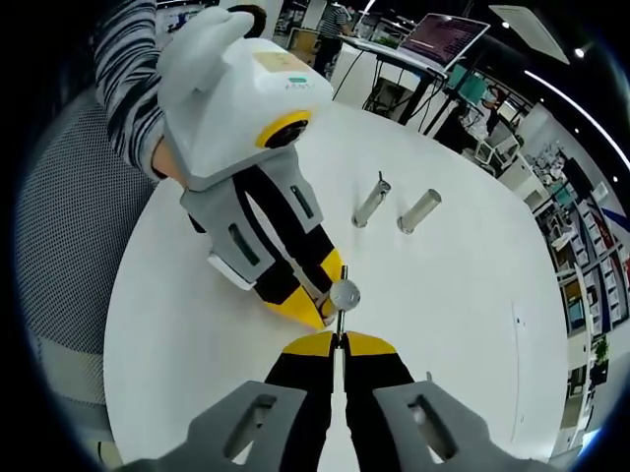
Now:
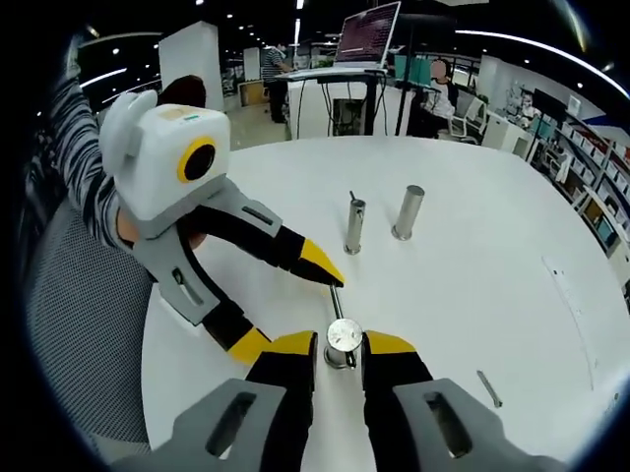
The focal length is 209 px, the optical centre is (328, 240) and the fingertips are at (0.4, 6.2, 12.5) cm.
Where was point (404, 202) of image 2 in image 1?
[420, 201]
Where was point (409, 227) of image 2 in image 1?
[413, 224]
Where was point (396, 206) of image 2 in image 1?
[408, 201]
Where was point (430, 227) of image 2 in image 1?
[432, 232]
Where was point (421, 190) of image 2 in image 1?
[439, 197]
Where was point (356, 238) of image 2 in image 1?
[367, 214]
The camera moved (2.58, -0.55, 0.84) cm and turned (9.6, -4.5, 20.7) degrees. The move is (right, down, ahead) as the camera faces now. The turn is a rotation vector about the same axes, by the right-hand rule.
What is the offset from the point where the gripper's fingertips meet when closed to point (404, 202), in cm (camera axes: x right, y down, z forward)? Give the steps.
In image 1: (420, 201)
Lens distortion: too large to triangulate
Estimated depth ≈ 20.6 cm
Right of the camera ≈ 8.0 cm
Down from the camera ≈ -3.9 cm
Offset = (right, down, depth) - fingertips = (8.0, -3.9, 20.6) - (0.4, 6.2, 12.5) = (7.6, -10.1, 8.1) cm
If I closed now, would that point be between the fingertips? no
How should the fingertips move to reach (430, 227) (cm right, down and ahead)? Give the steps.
In image 1: (432, 232)
Lens distortion: small
Corrected for the turn = (432, 232) rotated by (-9.6, 4.5, -20.7) degrees = (448, 226)
Disparity in x = 448 - 430 = 18 px
Pixels from centre = 448 - 328 = 120 px
Depth = (focal length · move right - pixels from centre · move ahead) / disparity = (209 · 2.58 - 120 · 0.84) / 18 = (539.22 - 100.8) / 18 = 438.42 / 18 = 24.4 cm
Right of the camera ≈ 13.1 cm
Down from the camera ≈ -1.6 cm
Offset = (right, down, depth) - fingertips = (13.1, -1.6, 24.4) - (0.4, 6.2, 12.5) = (12.7, -7.8, 11.9) cm
If I closed now, would that point be between the fingertips? no
